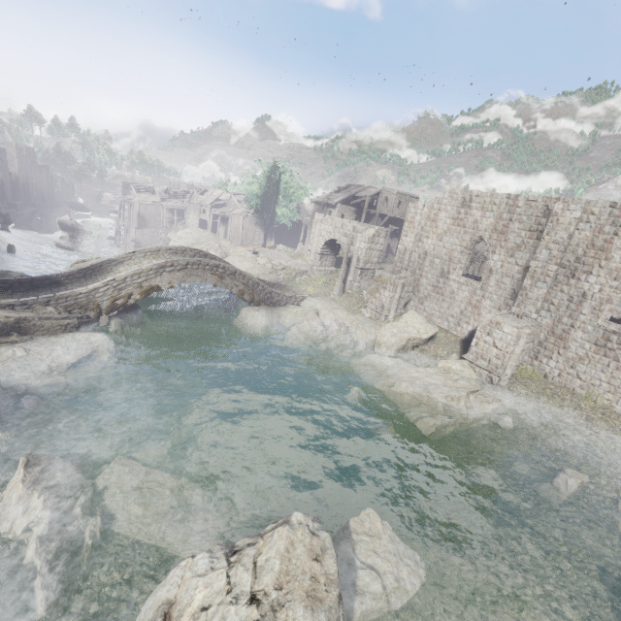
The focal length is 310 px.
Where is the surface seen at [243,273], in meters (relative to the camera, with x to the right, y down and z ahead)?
(-4.94, -2.74, 22.75)

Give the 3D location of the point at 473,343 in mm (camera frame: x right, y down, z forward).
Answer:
(9725, 1991, 18469)

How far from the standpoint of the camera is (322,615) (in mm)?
4887

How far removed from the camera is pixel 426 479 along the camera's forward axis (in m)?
12.0

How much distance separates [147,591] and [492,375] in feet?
58.4

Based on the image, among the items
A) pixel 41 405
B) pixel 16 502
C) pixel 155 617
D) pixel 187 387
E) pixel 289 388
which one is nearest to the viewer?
pixel 155 617

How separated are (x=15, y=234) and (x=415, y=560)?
2158 inches

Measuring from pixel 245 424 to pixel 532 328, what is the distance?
53.3 ft

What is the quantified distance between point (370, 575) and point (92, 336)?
1608 cm

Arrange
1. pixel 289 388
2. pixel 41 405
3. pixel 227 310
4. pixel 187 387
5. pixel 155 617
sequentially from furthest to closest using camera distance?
pixel 227 310
pixel 289 388
pixel 187 387
pixel 41 405
pixel 155 617

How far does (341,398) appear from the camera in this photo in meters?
16.4

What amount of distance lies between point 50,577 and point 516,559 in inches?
490

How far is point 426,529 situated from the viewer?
1016 centimetres

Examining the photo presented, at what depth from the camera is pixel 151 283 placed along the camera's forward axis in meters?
19.0

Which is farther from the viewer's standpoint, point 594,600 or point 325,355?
point 325,355

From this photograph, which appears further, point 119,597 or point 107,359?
point 107,359

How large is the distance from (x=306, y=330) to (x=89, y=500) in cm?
1558

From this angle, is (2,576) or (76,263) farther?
(76,263)

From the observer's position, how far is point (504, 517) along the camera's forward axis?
10.8m

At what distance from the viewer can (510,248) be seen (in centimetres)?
1933

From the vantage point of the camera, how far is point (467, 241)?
21469mm

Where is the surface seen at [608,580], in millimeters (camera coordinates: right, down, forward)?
(8821, 7989, 9180)

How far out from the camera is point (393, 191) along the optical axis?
38406 millimetres
